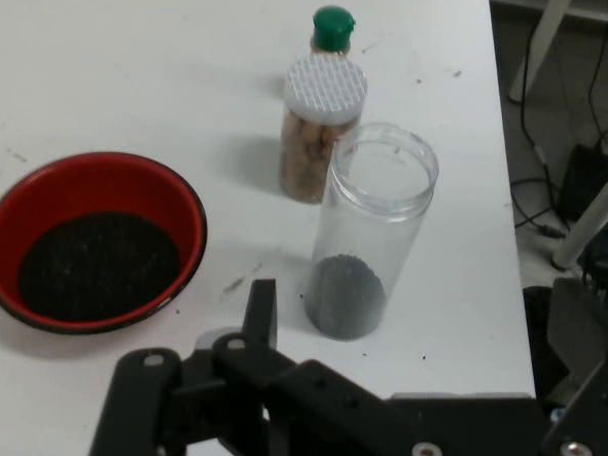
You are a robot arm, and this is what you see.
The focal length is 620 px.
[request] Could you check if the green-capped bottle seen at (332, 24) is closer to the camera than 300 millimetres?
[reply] no
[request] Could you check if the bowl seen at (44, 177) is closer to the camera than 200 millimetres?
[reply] no
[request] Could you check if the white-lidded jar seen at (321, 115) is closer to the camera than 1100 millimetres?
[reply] yes
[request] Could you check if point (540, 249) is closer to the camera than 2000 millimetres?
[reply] yes
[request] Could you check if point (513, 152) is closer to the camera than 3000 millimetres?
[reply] yes
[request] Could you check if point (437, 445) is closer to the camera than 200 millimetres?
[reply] yes
